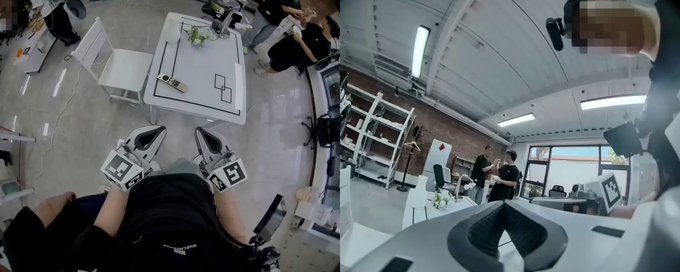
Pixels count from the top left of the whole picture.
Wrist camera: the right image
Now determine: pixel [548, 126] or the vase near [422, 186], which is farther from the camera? Pixel [548, 126].
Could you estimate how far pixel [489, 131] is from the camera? Approximately 363 centimetres.
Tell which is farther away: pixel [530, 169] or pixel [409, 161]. Pixel [530, 169] is further away.
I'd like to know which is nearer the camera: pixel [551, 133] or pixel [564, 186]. Pixel [564, 186], I think.
